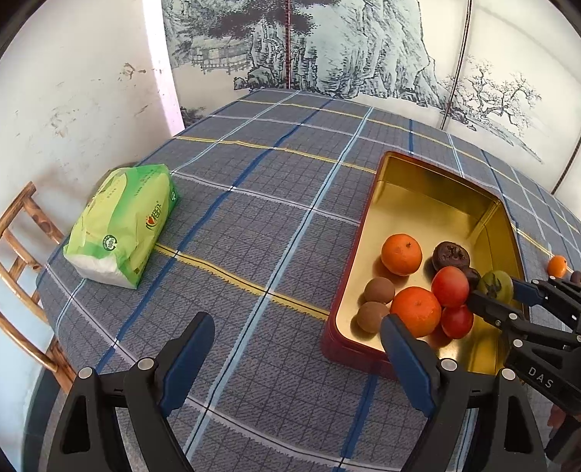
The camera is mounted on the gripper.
### how far away is the gold tin at 441,194 from the camera in this shot
Roughly is fine.
The gold tin at 441,194 sits about 26 centimeters away.

### Distance from camera: which is greater, the spot at pixel 416,207 or the green tissue pack at 123,225?
The farther one is the spot at pixel 416,207.

### What depth would a depth sensor at the camera report for the spot at pixel 241,161? Roughly is fine.
Approximately 32 centimeters.

### Estimate the camera's range to the spot at pixel 214,281. Roughly is fine.
20 centimeters from the camera.

### how far is the green tissue pack at 123,225 from the gold tin at 441,194 in real life
Roughly is fine.
~37 centimeters

### Could you check if the spot at pixel 203,385 is closer to the camera than 8 centimeters? True or false?
false

